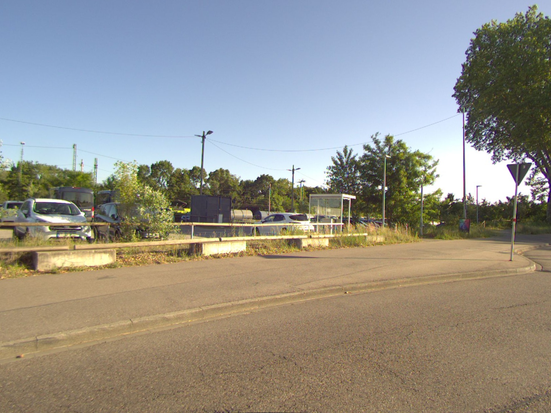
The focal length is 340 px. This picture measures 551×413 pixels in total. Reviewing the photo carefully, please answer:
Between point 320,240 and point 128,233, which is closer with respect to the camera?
point 128,233

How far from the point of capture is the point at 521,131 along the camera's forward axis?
34.9 metres

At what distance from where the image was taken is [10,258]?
23.9 feet

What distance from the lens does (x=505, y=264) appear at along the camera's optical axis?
9863mm

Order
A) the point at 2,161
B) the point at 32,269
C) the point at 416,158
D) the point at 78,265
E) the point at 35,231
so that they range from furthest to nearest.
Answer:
1. the point at 416,158
2. the point at 2,161
3. the point at 35,231
4. the point at 78,265
5. the point at 32,269

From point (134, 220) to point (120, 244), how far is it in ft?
6.23

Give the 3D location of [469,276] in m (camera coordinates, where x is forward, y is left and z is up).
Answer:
(8.36, -4.73, -1.66)

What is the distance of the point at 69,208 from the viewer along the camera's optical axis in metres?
12.5

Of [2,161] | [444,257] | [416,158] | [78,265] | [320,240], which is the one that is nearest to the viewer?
[78,265]

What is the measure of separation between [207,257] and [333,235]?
7.62 m

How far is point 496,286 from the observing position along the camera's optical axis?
7.23 m

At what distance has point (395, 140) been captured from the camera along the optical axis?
2349cm

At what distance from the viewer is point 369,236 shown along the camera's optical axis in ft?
50.8

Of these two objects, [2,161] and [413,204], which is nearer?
[2,161]

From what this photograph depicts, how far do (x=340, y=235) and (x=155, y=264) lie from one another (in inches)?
330

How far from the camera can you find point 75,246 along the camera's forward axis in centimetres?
770

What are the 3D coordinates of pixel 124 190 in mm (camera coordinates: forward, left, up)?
(11074, 4952, 505)

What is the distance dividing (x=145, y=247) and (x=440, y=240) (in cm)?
1380

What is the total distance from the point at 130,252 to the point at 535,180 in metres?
45.3

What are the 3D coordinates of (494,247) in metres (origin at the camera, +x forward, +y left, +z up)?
(14.33, -9.14, -1.68)

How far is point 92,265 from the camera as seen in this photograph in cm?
755

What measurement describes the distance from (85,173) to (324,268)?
36.9 meters

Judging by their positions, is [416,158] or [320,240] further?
[416,158]
